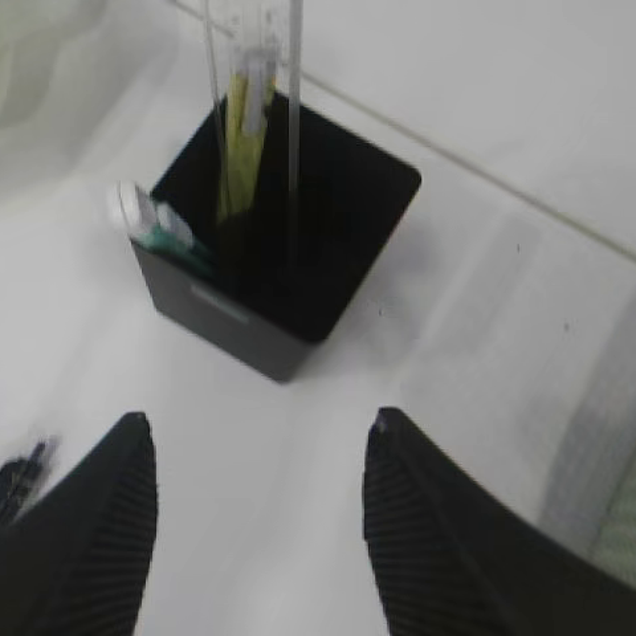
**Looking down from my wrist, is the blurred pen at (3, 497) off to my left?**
Yes.

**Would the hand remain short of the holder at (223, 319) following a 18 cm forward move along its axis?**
No.

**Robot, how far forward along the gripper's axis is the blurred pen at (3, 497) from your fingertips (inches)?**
4.5 in.

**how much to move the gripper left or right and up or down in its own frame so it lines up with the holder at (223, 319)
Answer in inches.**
Left 0.4 in and down 1.3 in.

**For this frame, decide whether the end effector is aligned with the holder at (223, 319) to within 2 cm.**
No.

